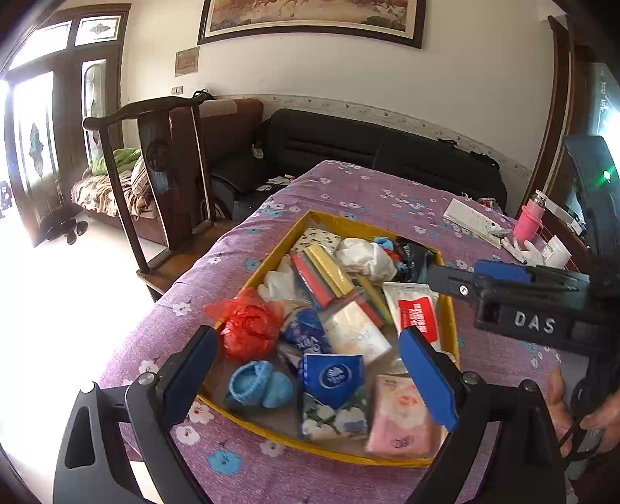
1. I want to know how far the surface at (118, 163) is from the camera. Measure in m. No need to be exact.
1.51 meters.
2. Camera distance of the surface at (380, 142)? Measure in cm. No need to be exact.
143 centimeters.
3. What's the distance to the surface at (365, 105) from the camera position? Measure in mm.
1464 millimeters.
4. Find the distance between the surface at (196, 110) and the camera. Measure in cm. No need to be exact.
65 centimeters.
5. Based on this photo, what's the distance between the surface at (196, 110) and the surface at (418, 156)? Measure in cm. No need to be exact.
138 centimeters.
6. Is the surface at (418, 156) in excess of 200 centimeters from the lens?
Nope.
